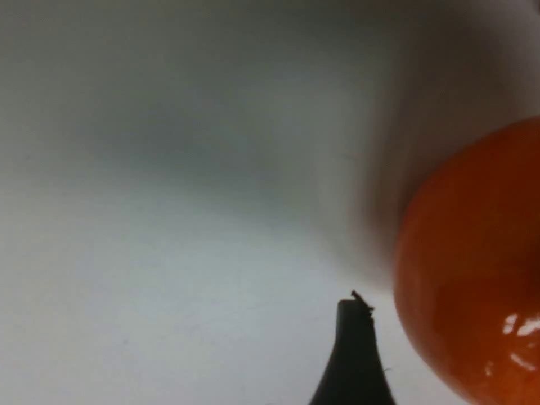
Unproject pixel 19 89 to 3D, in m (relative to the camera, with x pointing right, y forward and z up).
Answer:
(-0.056, 0.117, 0.025)

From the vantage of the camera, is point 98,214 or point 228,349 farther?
point 228,349

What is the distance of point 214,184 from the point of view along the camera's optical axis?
13.8 cm

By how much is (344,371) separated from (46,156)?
86 millimetres

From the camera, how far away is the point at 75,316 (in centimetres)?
13.7

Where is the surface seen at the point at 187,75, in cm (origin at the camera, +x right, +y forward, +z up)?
(-2.0, 12.8, 3.2)

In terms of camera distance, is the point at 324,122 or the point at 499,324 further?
the point at 324,122

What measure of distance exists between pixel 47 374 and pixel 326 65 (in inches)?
4.44

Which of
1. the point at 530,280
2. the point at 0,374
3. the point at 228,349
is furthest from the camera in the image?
the point at 228,349

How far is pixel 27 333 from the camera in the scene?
13.4 centimetres

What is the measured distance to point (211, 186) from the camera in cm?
13.8

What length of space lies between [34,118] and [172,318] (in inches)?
2.55

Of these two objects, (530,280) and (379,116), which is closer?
(530,280)

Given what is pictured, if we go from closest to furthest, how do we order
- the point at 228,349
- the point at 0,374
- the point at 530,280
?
the point at 530,280, the point at 0,374, the point at 228,349

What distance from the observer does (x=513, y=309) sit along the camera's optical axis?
113 mm

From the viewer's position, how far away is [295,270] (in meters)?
0.156

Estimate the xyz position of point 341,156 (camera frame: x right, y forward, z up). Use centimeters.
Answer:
(2.1, 14.9, 1.3)

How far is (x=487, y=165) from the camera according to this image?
0.411ft

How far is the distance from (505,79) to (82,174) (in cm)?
12.9

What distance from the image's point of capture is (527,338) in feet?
0.369

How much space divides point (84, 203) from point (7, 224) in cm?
1.8

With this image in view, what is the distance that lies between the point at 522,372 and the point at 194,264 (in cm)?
8.7

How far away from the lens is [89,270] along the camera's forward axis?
13.4 cm
